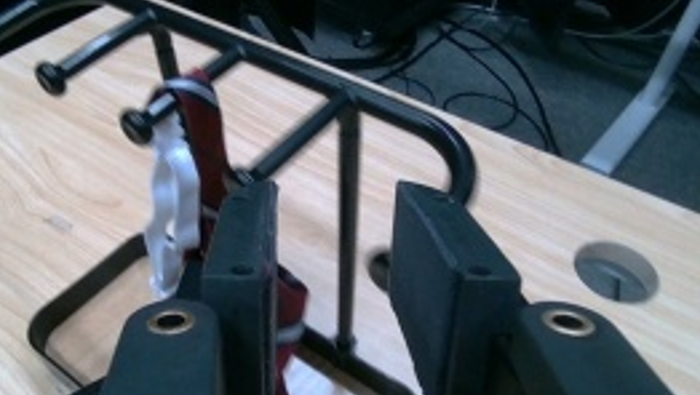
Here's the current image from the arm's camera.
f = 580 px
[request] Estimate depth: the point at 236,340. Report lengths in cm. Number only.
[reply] 7.5
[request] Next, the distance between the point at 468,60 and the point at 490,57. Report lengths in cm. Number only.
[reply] 6.9
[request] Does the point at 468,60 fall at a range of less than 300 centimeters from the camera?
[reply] Yes.
